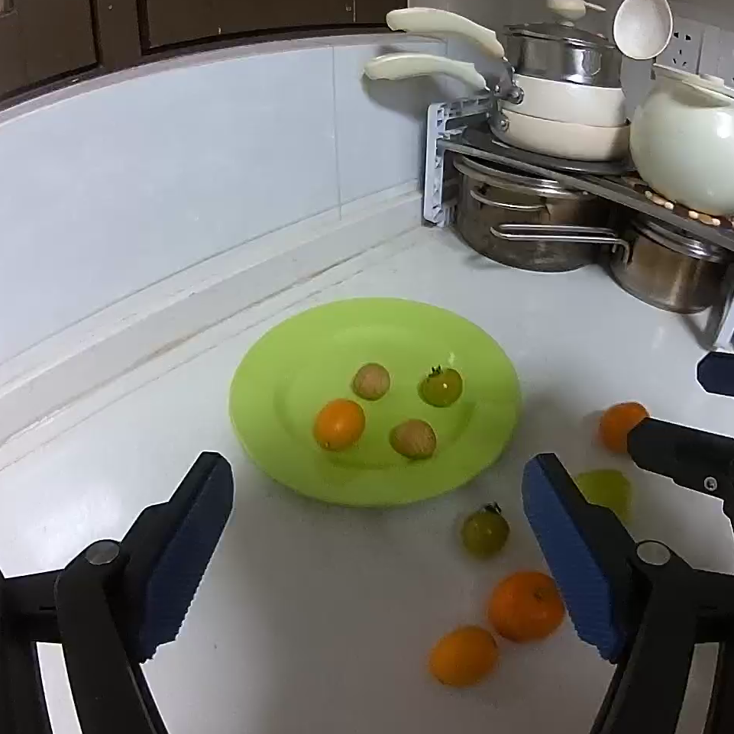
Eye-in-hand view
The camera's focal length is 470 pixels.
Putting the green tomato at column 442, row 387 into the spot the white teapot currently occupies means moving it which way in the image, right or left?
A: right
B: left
A
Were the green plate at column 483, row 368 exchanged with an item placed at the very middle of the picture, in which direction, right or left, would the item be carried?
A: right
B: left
A
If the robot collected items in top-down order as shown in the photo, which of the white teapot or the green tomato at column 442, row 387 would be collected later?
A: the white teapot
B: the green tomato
B
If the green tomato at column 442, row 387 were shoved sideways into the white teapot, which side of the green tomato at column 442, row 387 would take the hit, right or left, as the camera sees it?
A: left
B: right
B
